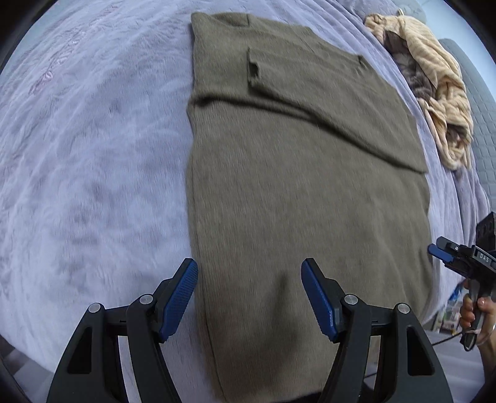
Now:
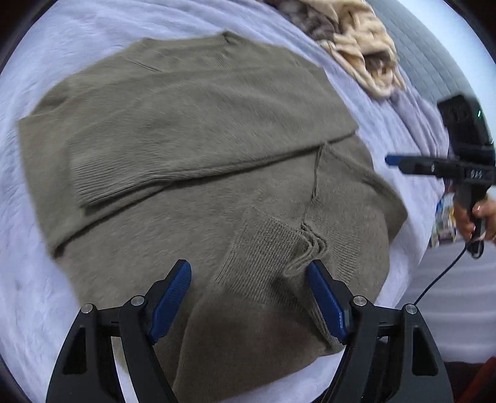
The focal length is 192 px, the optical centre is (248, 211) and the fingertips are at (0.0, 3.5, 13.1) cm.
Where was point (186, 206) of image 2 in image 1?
[320, 141]
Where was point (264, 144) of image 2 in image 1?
[373, 139]
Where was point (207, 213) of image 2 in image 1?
[331, 154]
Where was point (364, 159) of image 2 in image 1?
[425, 198]
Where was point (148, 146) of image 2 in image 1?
[309, 90]
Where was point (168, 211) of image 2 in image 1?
[310, 134]
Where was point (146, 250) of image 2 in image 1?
[285, 147]
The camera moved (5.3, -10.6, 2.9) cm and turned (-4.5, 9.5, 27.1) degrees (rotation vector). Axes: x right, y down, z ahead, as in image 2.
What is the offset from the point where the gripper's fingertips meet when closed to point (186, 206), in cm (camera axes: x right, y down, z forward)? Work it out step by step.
Same point in image 1: (320, 141)
Lens distortion: too large to triangulate
Estimated depth ~ 15.4 cm
Right of the camera ~ -5.2 cm
Down from the camera ~ -0.4 cm
From the fingertips = (right, down, depth) - fingertips = (-5.2, -0.4, 15.4) - (0.0, 3.5, 13.1) = (-5.2, -3.9, 2.3) cm
Between the fingers? no
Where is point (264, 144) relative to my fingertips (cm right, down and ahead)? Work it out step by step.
Same point in image 1: (373, 139)
Lens distortion: too large to triangulate
Estimated depth ~ 19.5 cm
Right of the camera ~ 1.7 cm
Down from the camera ~ -7.1 cm
From the fingertips = (right, down, depth) - fingertips = (1.7, -7.1, 19.5) - (0.0, 3.5, 13.1) = (1.7, -10.6, 6.4) cm
Between the fingers? no
